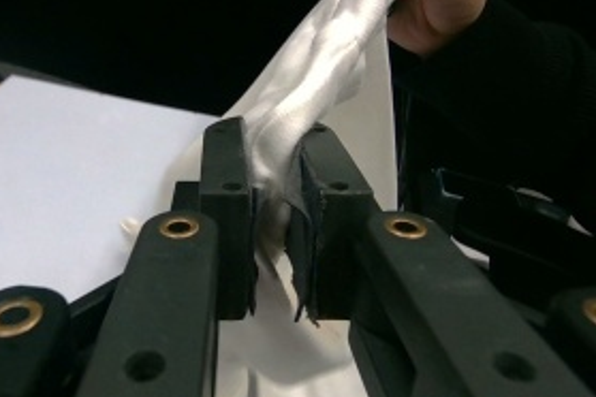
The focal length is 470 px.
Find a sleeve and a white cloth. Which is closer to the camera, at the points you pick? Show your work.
Sleeve: at (575, 116), depth ≈ 38.4 cm
White cloth: at (323, 82), depth ≈ 11.0 cm
Compare the depths: 11.0 < 38.4
Answer: white cloth
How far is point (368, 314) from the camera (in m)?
0.08
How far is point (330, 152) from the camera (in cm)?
9.8
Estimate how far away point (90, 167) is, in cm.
48.1
